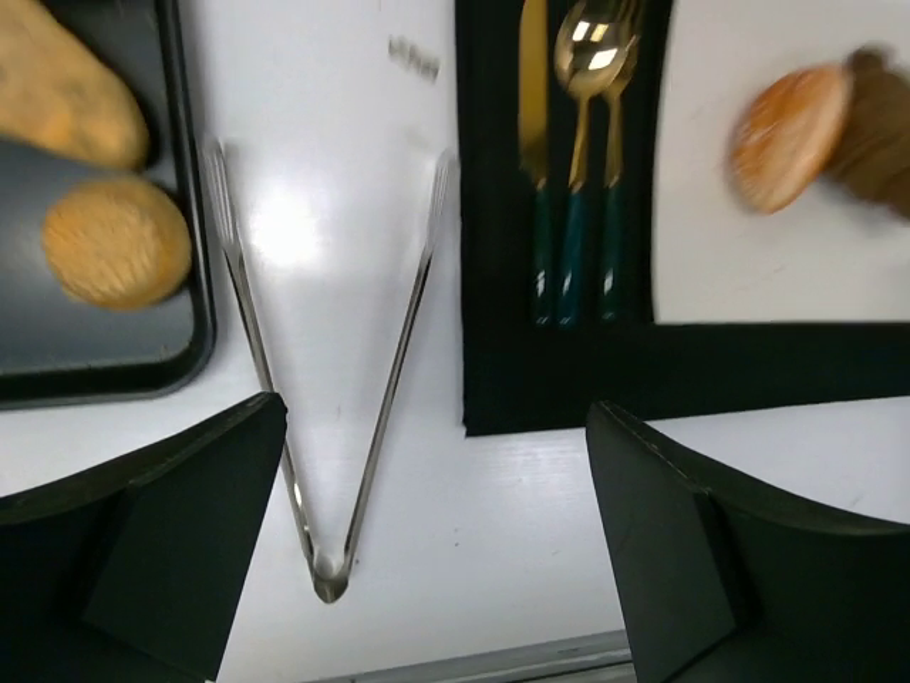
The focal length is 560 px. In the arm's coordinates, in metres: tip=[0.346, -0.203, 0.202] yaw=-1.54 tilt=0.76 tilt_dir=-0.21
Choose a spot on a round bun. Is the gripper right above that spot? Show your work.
Round bun: pixel (117, 242)
Where the gripper would land: (377, 328)
Offset right in the picture ≈ -0.126 m
Offset up in the picture ≈ 0.048 m
Picture right, in the arm's axes = (cos(yaw), sin(yaw)) = (cos(-1.54), sin(-1.54)) = (0.031, -1.000)
Picture up, in the arm's axes = (-sin(yaw), cos(yaw)) = (1.000, 0.031)
Move = offset right · picture right + offset up · picture up = -0.126 · (0.031, -1.000) + 0.048 · (1.000, 0.031) = (0.044, 0.127) m
Goal = tip + move = (0.346, -0.203) + (0.044, 0.127) = (0.390, -0.076) m
Distance to move = √(0.044² + 0.127²) = 0.134 m
Lined up (within 0.02 m)? 0.134 ≥ 0.02, so no
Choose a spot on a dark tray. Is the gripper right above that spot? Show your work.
Dark tray: pixel (101, 349)
Where the gripper would land: (377, 328)
Offset right in the picture ≈ -0.151 m
Offset up in the picture ≈ -0.008 m
Picture right, in the arm's axes = (cos(yaw), sin(yaw)) = (cos(-1.54), sin(-1.54)) = (0.031, -1.000)
Picture up, in the arm's axes = (-sin(yaw), cos(yaw)) = (1.000, 0.031)
Move = offset right · picture right + offset up · picture up = -0.151 · (0.031, -1.000) + (-0.008) · (1.000, 0.031) = (-0.013, 0.151) m
Goal = tip + move = (0.346, -0.203) + (-0.013, 0.151) = (0.333, -0.052) m
Distance to move = √((-0.013)² + 0.151²) = 0.152 m
Lined up (within 0.02 m)? 0.152 ≥ 0.02, so no
